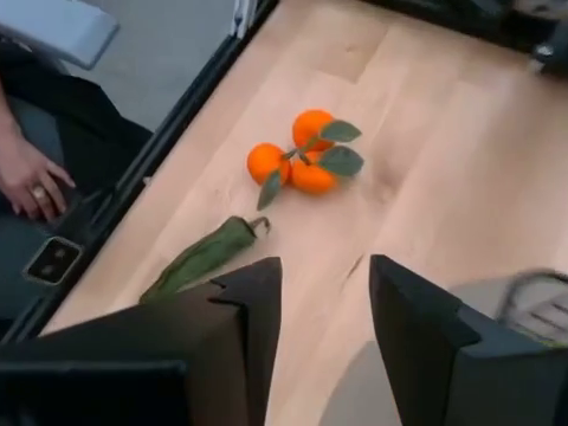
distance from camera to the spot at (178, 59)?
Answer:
122.9 centimeters from the camera.
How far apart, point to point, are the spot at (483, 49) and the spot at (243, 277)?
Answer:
Around 44.2 centimeters, point to point.
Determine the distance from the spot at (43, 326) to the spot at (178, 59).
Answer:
The distance is about 104.6 centimeters.
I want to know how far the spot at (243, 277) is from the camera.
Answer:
About 8.3 centimeters from the camera.
